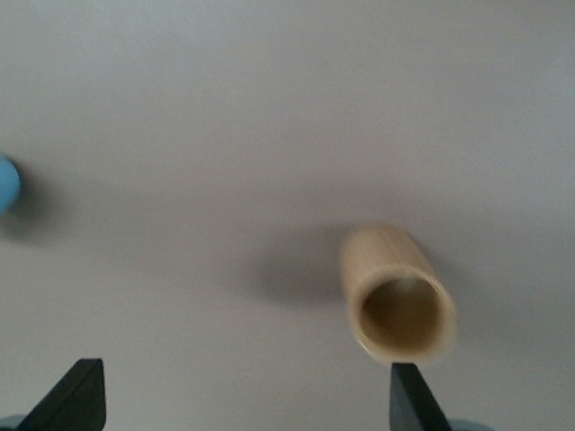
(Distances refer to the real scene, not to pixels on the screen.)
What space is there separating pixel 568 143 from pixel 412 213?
16.1cm

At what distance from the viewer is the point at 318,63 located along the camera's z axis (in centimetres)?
45.4

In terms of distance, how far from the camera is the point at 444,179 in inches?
18.82

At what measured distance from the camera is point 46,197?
49.6 cm

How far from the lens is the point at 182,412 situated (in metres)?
0.555

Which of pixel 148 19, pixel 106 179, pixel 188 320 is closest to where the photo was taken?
pixel 148 19

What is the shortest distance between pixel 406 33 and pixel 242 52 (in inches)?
6.04

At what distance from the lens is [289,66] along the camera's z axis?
0.456 m

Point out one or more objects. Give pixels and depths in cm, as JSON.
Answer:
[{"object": "tan cup", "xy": [395, 299], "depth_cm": 48.6}]

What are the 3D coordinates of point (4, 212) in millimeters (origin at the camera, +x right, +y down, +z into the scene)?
(-294, -3, 502)

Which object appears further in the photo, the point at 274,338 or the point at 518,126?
the point at 274,338

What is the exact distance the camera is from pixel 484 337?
1.705ft

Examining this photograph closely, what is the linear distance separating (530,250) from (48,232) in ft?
1.624

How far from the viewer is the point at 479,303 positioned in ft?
1.674

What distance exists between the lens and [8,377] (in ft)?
1.811

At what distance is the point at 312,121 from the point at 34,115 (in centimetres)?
27.4

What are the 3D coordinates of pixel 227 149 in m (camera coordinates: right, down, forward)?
(-0.059, -0.065, 0.478)

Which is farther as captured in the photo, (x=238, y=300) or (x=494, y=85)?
(x=238, y=300)
